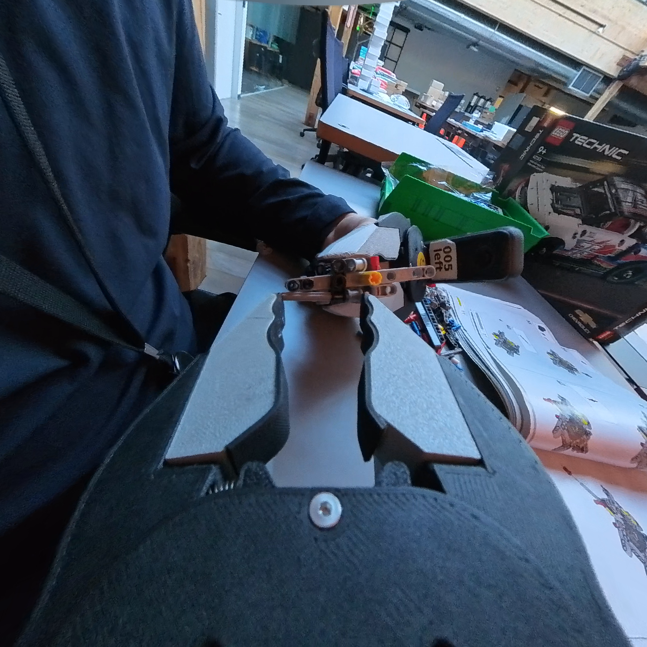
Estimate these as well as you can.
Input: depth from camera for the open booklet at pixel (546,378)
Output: 11.9 inches
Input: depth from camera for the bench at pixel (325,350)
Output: 10.7 inches
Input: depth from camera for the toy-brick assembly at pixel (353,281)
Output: 5.9 inches
